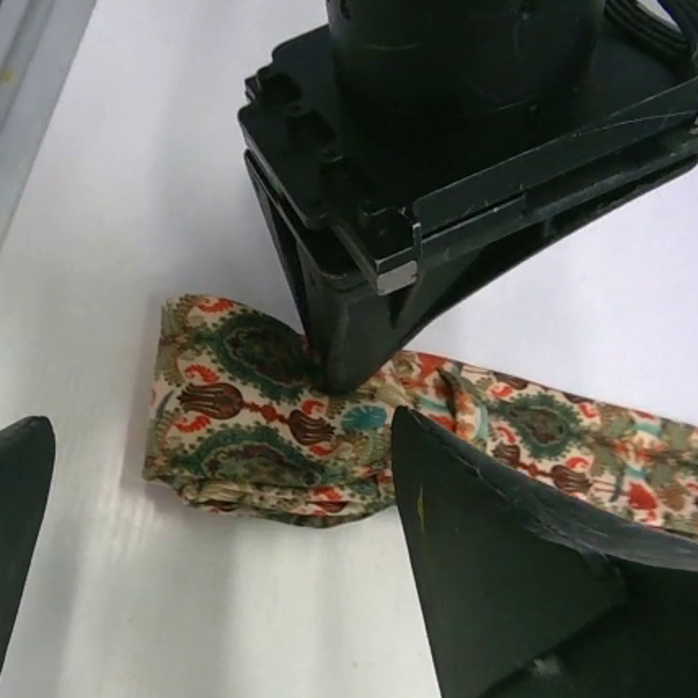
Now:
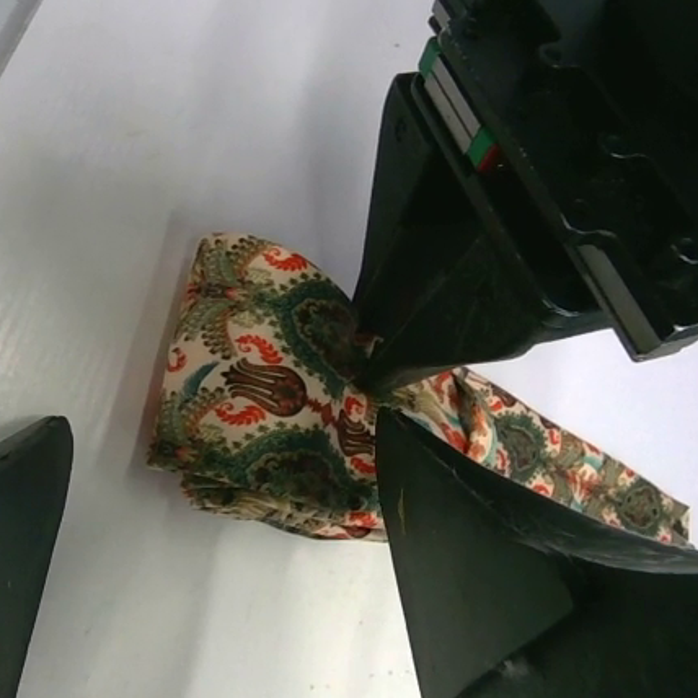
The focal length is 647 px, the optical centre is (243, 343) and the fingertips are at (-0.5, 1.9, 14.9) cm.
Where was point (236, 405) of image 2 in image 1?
[189, 418]
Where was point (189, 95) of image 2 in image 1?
[146, 214]
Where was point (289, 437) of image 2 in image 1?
[233, 434]
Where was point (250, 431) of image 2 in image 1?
[200, 434]
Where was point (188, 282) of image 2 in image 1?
[158, 341]
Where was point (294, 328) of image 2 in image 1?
[227, 353]
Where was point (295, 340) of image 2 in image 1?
[229, 361]
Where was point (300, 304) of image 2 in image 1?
[230, 334]
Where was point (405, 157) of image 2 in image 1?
[264, 206]
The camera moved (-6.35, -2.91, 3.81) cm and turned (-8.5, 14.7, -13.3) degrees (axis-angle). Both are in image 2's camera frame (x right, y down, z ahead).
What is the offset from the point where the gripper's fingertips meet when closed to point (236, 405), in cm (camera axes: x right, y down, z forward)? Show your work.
Same point in image 1: (189, 418)
Lens distortion: small
Without the rotation = (189, 418) rotated by (8.5, -14.7, 13.3) degrees = (11, 288)
Disparity in x = 11 − 236 = -225 px
Pixels from centre = 11 − 243 = -232 px
Depth = (focal length × move right − pixels from centre × move ahead) / disparity = (647 × (-6.35) − (-232) × 3.81) / (-225) = (-4108.45 − (-883.92)) / (-225) = -3224.53 / (-225) = 14.3 cm
Right of the camera = (x − centre x) × depth / focal length = (236 − 243) × 14.3 / 647 = -0.2 cm
Down from the camera = (y − centre y) × depth / focal length = (405 − 343) × 14.3 / 647 = 1.4 cm
From the fingertips = (right, down, depth) − fingertips = (-0.2, 1.4, 14.3) − (-0.5, 1.9, 14.9) = (0.3, -0.5, -0.6) cm
Between the fingers? yes
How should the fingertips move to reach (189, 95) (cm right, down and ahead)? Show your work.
Same point in image 1: (146, 214)
Lens distortion: small
Without the rotation = (146, 214) rotated by (8.5, -14.7, 13.3) degrees = (7, 55)
Disparity in x = 7 − 189 = -182 px
Pixels from centre = 7 − 243 = -236 px
Depth = (focal length × move right − pixels from centre × move ahead) / disparity = (647 × (-6.35) − (-236) × 3.81) / (-182) = (-4108.45 − (-899.16)) / (-182) = -3209.29 / (-182) = 17.6 cm
Right of the camera = (x − centre x) × depth / focal length = (189 − 243) × 17.6 / 647 = -1.5 cm
Down from the camera = (y − centre y) × depth / focal length = (95 − 343) × 17.6 / 647 = -6.7 cm
From the fingertips = (right, down, depth) − fingertips = (-1.5, -6.7, 17.6) − (-0.5, 1.9, 14.9) = (-1.0, -8.6, 2.7) cm
Between the fingers? no
